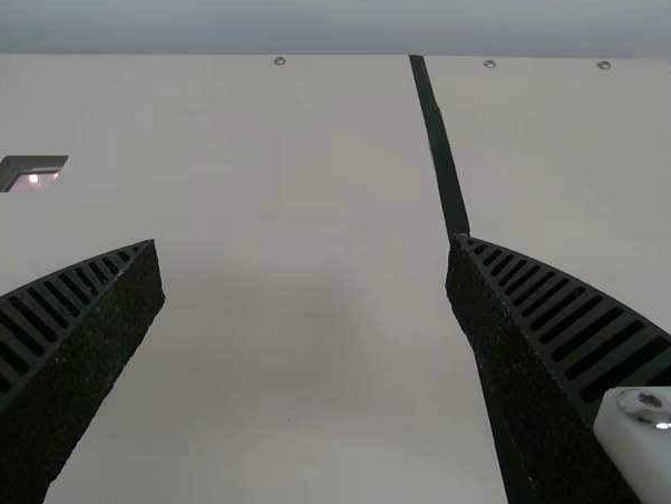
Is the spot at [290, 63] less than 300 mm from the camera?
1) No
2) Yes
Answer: 1
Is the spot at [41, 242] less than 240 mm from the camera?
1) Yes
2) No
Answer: 2
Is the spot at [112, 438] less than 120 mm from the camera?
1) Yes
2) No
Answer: 2
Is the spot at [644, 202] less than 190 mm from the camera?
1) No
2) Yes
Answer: 1
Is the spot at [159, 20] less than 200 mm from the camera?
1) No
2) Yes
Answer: 1
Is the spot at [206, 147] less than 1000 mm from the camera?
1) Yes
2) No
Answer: 1
